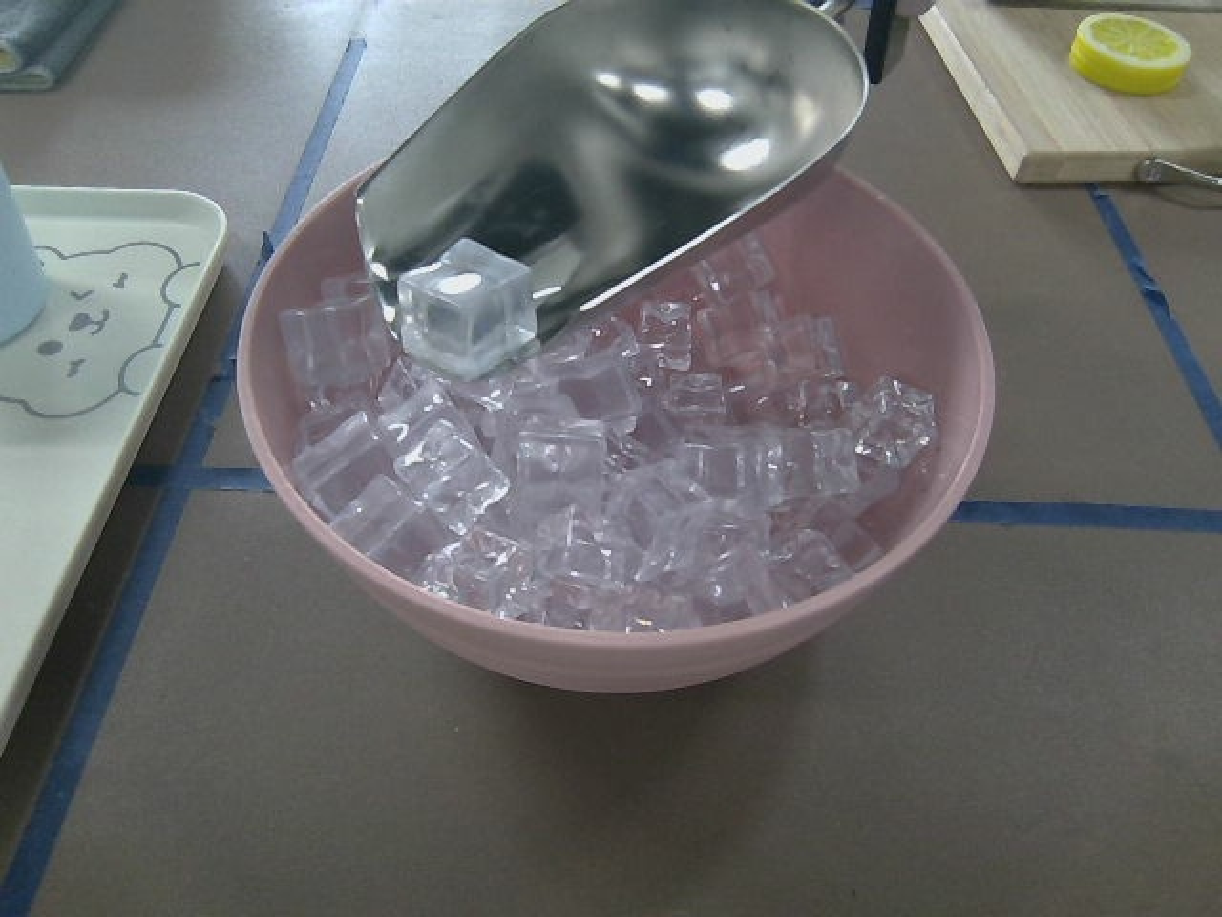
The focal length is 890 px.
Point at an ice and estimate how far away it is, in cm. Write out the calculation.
Position in the image: (485, 285)
Endpoints: (403, 343), (530, 276)
Span in the image = √((530 − 403)² + (343 − 276)²) = 144 px
True span ≈ 3.6 cm
Depth = focal length × true span / span in the image = 890 × 3.6 / 144 = 22.2 cm
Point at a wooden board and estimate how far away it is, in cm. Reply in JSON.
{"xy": [1054, 125], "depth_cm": 45.4}
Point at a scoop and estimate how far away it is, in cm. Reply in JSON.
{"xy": [634, 132], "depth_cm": 24.1}
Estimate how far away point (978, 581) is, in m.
0.305
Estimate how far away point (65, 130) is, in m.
0.452
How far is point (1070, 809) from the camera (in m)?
0.258
